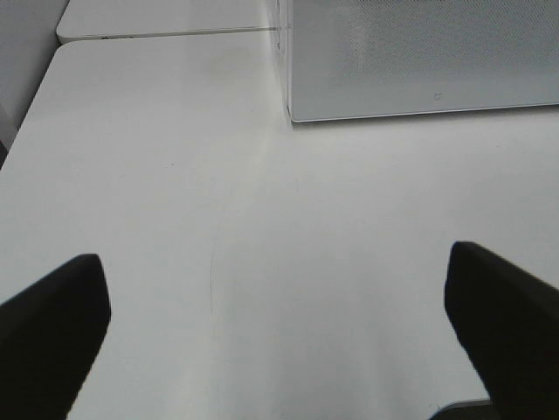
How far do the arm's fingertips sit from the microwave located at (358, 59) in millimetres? 393 millimeters
